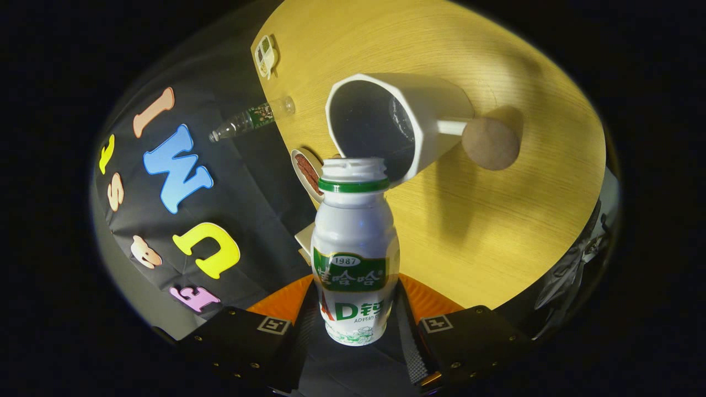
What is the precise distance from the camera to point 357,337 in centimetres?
10.8

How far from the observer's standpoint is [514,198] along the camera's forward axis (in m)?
0.124

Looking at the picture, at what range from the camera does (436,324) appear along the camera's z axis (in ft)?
0.204

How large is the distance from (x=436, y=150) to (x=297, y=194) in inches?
29.20

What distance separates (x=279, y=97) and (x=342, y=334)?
1.912 ft

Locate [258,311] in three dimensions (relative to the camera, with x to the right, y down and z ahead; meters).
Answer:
(-0.058, 0.070, 0.075)

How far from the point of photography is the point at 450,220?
212 mm

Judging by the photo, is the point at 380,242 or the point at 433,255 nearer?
the point at 380,242

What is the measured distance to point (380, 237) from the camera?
0.092 metres

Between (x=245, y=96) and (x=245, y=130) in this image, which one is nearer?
(x=245, y=130)

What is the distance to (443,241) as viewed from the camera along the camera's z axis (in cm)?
24.5

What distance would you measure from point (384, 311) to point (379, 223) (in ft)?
0.269

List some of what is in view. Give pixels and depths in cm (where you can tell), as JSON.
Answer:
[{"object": "white cup", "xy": [400, 121]}, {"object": "small white bottle", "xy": [354, 248], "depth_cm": 8.7}, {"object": "wooden table", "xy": [496, 231], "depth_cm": 16.0}, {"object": "small white toy car", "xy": [266, 55]}, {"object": "clear empty plastic bottle", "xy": [251, 119]}, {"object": "round brown coaster", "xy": [490, 143]}]

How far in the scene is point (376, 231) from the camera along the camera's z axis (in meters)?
0.091

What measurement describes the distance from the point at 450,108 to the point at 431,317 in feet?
0.433

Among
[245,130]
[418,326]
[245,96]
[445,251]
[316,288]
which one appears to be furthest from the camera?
[245,96]

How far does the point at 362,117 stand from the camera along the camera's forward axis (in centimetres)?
12.5

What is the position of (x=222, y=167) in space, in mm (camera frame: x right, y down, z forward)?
(-540, -174, 548)
